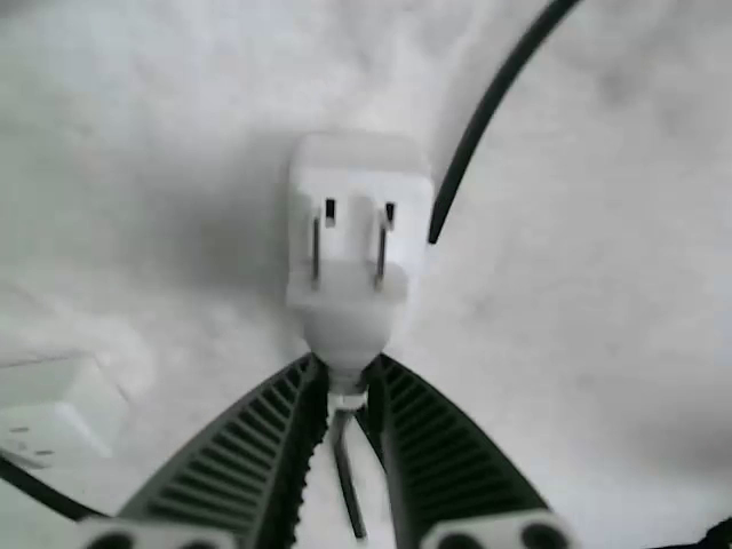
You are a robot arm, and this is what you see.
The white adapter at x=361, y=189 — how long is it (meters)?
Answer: 0.058
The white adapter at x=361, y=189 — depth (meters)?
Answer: 0.116
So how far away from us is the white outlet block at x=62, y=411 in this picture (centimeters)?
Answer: 15.4
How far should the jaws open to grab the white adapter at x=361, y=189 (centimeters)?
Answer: 3.2
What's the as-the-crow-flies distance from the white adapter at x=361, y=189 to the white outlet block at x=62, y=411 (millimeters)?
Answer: 114
